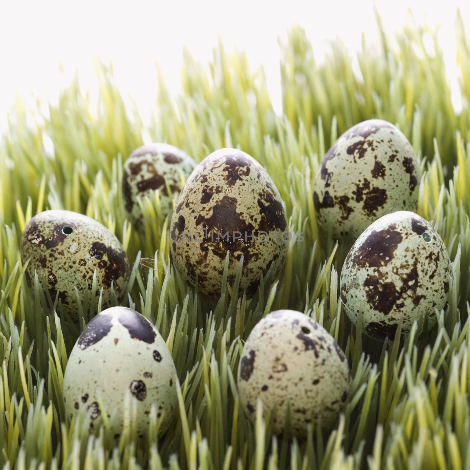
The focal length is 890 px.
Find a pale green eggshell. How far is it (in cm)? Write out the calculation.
Location: (231, 213)
Endpoints: (216, 296), (236, 150)
Size in pixels = sqrt((236 - 216)^2 + (296 - 150)^2) = 147 px
Actual size ≈ 3.3 cm
Depth = focal length * actual size / size in pixels = 890 * 3.3 / 147 = 20.0 cm
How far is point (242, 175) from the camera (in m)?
0.20
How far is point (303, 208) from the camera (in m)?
0.23
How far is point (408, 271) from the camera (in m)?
0.18
